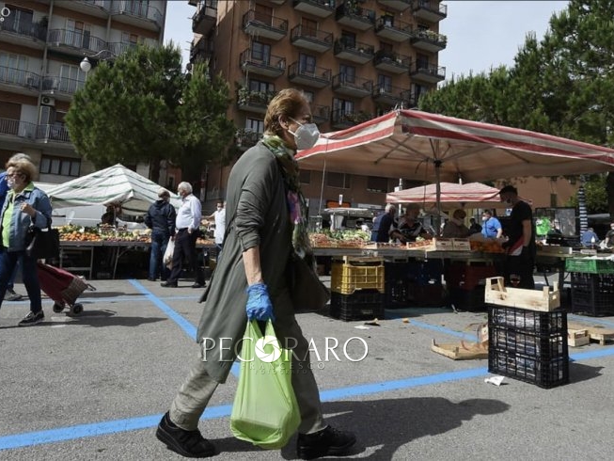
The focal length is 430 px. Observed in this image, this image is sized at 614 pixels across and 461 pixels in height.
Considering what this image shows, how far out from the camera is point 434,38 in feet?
129

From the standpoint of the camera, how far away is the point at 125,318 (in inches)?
213

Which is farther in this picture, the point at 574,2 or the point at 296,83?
the point at 296,83

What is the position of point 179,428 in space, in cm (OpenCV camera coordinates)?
(-66, 102, 217)

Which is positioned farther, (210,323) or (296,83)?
(296,83)

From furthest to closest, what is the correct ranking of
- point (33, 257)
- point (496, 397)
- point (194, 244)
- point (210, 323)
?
point (194, 244), point (33, 257), point (496, 397), point (210, 323)

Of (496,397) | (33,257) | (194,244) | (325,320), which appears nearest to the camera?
(496,397)

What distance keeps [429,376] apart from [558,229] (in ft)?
46.8

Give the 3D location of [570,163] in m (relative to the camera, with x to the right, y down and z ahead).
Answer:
(5.07, -1.30, 8.37)

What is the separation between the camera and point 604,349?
15.7 feet

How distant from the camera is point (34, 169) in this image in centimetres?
480

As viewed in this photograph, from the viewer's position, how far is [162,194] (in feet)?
29.5

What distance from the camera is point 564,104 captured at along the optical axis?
74.6ft

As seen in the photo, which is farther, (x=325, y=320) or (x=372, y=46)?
(x=372, y=46)

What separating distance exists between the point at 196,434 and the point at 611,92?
25.3 m

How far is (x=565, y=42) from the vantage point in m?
23.1

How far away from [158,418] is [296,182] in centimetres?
170

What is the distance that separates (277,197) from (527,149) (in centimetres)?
572

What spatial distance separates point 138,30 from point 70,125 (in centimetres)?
1276

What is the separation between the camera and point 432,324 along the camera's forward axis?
586cm

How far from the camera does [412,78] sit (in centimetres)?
3885

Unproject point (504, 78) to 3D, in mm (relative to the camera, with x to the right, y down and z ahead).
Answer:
(11150, -8590, 24425)

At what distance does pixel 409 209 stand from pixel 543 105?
57.2 ft
